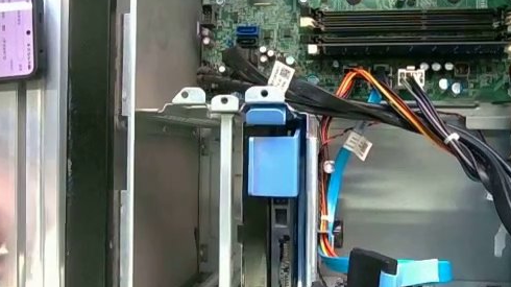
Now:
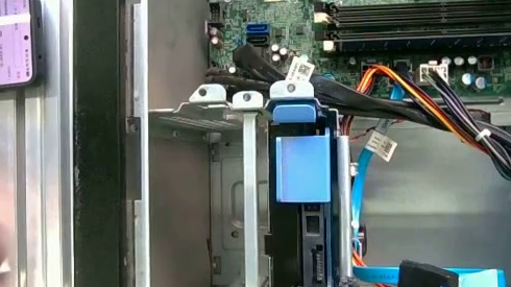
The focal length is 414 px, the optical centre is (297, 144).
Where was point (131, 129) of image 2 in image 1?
[122, 125]
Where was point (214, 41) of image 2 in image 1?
[205, 41]
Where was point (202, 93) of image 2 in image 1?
[184, 95]
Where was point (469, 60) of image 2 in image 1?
[446, 66]
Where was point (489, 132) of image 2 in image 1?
[457, 135]
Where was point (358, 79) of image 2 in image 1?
[339, 82]
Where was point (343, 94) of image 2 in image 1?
[321, 97]
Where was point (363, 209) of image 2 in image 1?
[341, 204]
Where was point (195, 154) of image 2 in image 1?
[185, 148]
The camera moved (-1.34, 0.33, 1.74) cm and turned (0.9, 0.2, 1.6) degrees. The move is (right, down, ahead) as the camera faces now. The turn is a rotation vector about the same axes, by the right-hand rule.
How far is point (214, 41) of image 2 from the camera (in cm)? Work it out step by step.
Same point in image 1: (205, 41)
Lens distortion: small
Without the rotation = (205, 41) rotated by (-0.9, -0.2, -1.6) degrees = (201, 50)
Parallax in x = 201 - 214 = -13 px
Pixels from centre = 201 - 297 = -96 px
Depth = (focal length · move right - pixels from centre · move ahead) / parallax = (414 · (-1.34) - (-96) · 1.74) / (-13) = (-554.76 - (-167.04)) / (-13) = -387.72 / (-13) = 29.8 cm
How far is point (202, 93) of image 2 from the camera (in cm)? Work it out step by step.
Same point in image 1: (184, 95)
Lens distortion: small
Without the rotation = (184, 95) rotated by (-0.9, -0.2, -1.6) degrees = (181, 105)
Parallax in x = 181 - 202 = -21 px
Pixels from centre = 181 - 297 = -116 px
Depth = (focal length · move right - pixels from centre · move ahead) / parallax = (414 · (-1.34) - (-116) · 1.74) / (-21) = (-554.76 - (-201.84)) / (-21) = -352.92 / (-21) = 16.8 cm
